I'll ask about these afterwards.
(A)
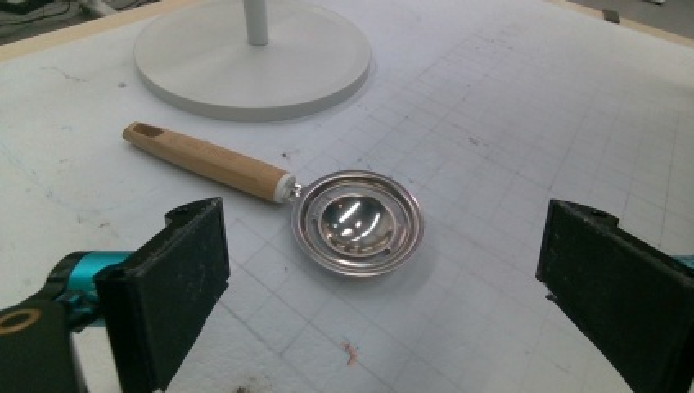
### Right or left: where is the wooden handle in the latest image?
left

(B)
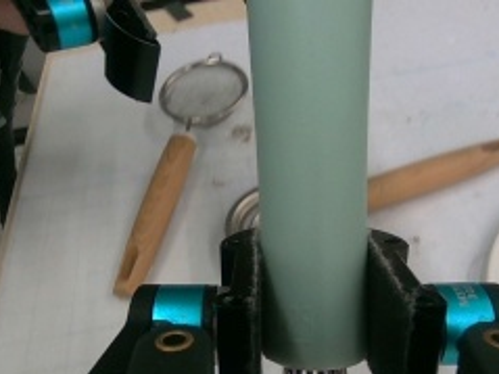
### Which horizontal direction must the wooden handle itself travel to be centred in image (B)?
right

